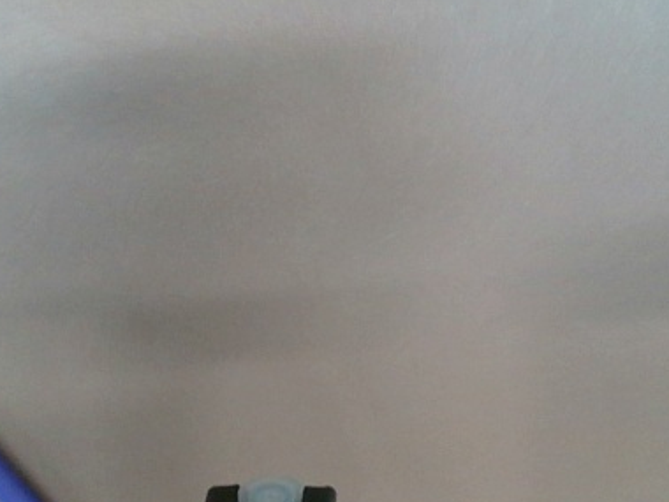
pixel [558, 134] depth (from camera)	279 mm
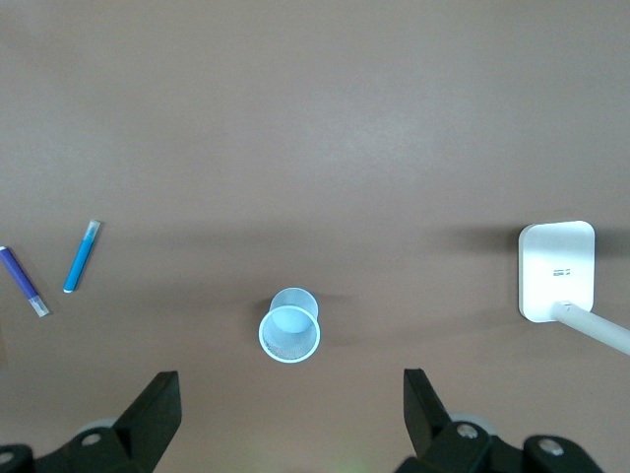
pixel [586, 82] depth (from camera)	593 mm
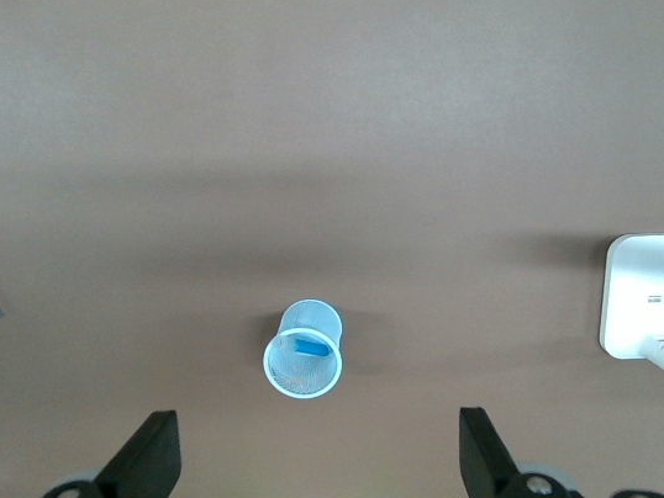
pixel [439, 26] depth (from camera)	540 mm
